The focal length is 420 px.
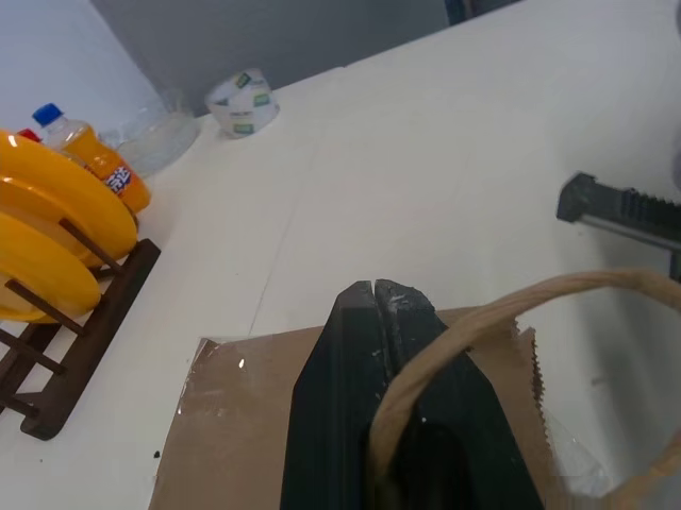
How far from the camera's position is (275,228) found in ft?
1.345

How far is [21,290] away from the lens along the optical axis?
1.086ft

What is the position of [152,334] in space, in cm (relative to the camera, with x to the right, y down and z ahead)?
(-16.5, 6.7, 37.0)

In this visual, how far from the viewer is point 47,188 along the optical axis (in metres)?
0.374

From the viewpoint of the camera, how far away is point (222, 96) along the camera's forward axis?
554mm

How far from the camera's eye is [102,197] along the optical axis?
1.307ft

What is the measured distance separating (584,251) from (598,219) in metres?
0.157

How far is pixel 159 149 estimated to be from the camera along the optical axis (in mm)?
617

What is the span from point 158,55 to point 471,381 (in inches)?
38.40

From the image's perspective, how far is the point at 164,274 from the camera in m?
0.428

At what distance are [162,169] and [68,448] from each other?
424mm

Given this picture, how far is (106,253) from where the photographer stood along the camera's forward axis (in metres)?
0.425

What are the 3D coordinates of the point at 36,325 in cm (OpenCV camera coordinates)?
(-31.0, 6.9, 42.5)

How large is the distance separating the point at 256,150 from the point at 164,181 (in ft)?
0.507

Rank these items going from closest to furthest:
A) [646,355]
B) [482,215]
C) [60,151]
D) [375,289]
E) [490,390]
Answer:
[490,390]
[375,289]
[646,355]
[482,215]
[60,151]

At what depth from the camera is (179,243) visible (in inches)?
18.05

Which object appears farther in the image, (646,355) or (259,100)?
(259,100)

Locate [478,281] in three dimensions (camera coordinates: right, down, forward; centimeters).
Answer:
(9.1, 1.5, 27.5)

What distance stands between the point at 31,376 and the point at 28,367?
13 mm

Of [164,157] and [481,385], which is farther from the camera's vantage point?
[164,157]

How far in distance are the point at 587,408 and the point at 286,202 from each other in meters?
0.321

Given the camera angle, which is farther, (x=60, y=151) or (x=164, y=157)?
(x=164, y=157)

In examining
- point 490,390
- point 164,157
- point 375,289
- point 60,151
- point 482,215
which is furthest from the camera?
point 164,157
